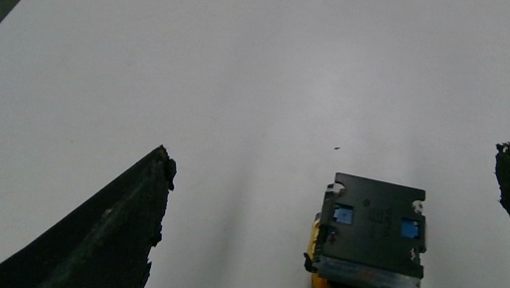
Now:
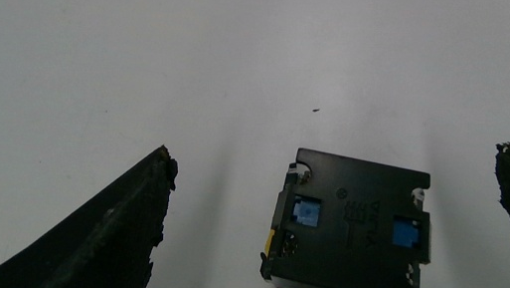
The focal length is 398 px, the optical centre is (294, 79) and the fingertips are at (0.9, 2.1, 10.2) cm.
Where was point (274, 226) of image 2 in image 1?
[321, 225]
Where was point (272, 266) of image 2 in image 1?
[322, 250]
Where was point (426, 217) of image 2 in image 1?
[423, 219]
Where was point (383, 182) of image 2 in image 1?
[393, 196]
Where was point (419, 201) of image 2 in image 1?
[418, 209]
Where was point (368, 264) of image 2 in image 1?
[385, 249]
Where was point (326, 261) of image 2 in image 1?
[357, 247]
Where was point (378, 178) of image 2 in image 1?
[390, 193]
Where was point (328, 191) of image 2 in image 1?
[357, 201]
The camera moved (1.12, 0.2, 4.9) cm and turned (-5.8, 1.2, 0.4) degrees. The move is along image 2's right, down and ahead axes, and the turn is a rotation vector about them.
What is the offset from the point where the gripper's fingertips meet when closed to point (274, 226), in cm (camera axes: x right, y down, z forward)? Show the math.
In image 1: (321, 225)
Lens distortion: small
With the camera's turn undone = (321, 225) rotated by (5.8, -1.2, -0.4) degrees = (313, 180)
Disparity in y = 180 − 226 = -46 px
Pixels from centre = 180 − 79 = 101 px
Depth = (focal length × move down − pixels from centre × move ahead) / disparity = (398 × 0.2 − 101 × 4.9) / (-46) = (79.6 − 494.9) / (-46) = -415.3 / (-46) = 9.0 cm
Right of the camera = (x − centre x) × depth / focal length = (274 − 294) × 9.0 / 398 = -0.5 cm
Down from the camera = (y − centre y) × depth / focal length = (226 − 79) × 9.0 / 398 = 3.3 cm
Offset = (right, down, depth) − fingertips = (-0.5, 3.3, 9.0) − (0.9, 2.1, 10.2) = (-1.4, 1.2, -1.2) cm
Between the fingers? yes
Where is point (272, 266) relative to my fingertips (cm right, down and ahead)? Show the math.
In image 1: (322, 250)
Lens distortion: small
With the camera's turn undone = (322, 250) rotated by (5.8, -1.2, -0.4) degrees = (314, 204)
Disparity in y = 204 − 266 = -62 px
Pixels from centre = 204 − 79 = 125 px
Depth = (focal length × move down − pixels from centre × move ahead) / disparity = (398 × 0.2 − 125 × 4.9) / (-62) = (79.6 − 612.5) / (-62) = -532.9 / (-62) = 8.6 cm
Right of the camera = (x − centre x) × depth / focal length = (272 − 294) × 8.6 / 398 = -0.5 cm
Down from the camera = (y − centre y) × depth / focal length = (266 − 79) × 8.6 / 398 = 4.0 cm
Offset = (right, down, depth) − fingertips = (-0.5, 4.0, 8.6) − (0.9, 2.1, 10.2) = (-1.4, 1.9, -1.6) cm
Between the fingers? yes
